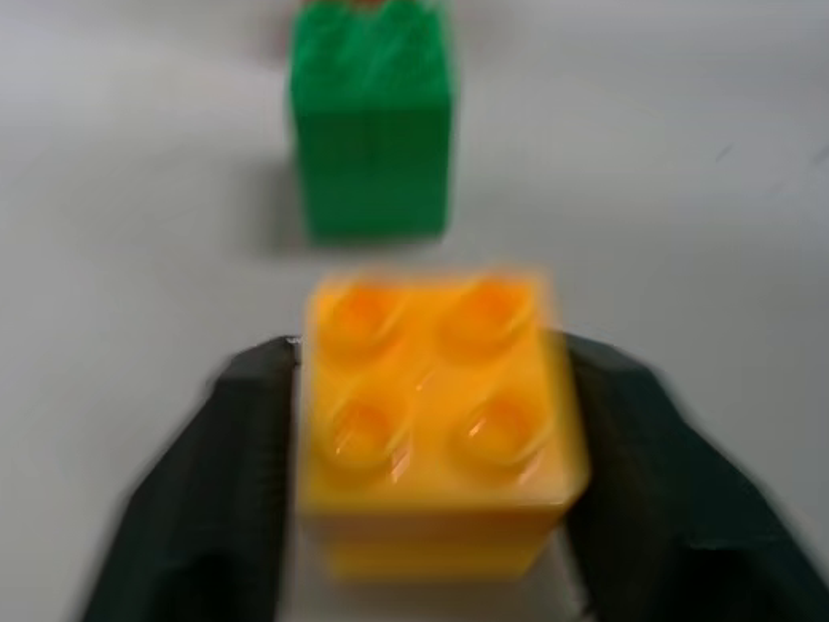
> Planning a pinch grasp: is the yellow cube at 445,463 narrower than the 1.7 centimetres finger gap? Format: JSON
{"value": false}
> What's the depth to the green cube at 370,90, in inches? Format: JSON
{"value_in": 4.4}
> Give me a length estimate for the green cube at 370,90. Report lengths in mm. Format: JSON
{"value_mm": 46}
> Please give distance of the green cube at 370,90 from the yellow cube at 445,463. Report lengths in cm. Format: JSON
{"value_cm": 6.9}
